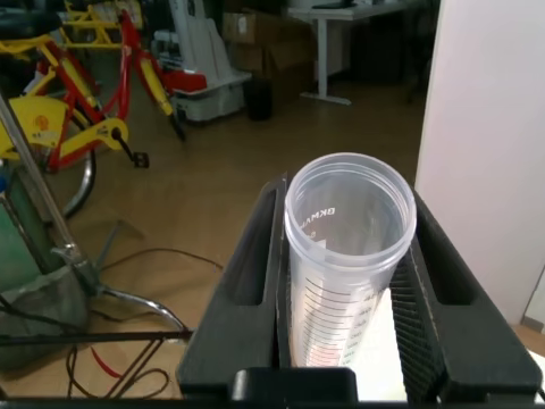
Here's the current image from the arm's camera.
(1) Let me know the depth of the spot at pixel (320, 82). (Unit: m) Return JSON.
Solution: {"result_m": 3.265}
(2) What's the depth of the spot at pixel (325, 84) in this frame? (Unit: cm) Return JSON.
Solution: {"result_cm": 327.5}
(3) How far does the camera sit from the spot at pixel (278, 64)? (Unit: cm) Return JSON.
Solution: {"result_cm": 307.3}
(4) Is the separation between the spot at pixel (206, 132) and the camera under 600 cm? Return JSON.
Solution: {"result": true}
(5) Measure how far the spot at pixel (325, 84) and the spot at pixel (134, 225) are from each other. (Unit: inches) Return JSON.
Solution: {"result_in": 84.9}
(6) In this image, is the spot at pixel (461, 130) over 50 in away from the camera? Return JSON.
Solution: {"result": false}
